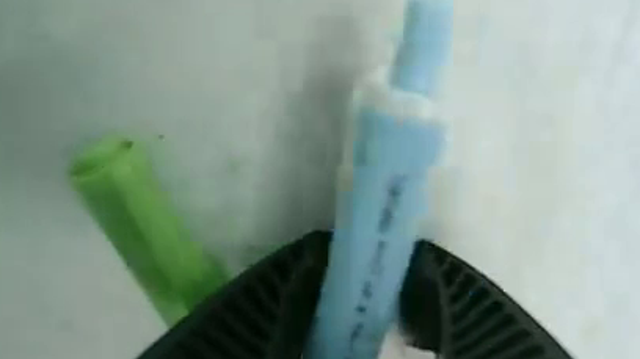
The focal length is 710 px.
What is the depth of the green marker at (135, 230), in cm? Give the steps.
Actual size ≈ 1.2 cm
Edge pixels: (115, 245), (173, 205)
Apparent size = sqrt((173 - 115)^2 + (245 - 205)^2) = 70 px
Depth = focal length * actual size / apparent size = 710 * 1.2 / 70 = 12.2 cm
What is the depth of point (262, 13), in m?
0.114
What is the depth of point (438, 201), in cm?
13.7
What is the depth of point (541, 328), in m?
0.107
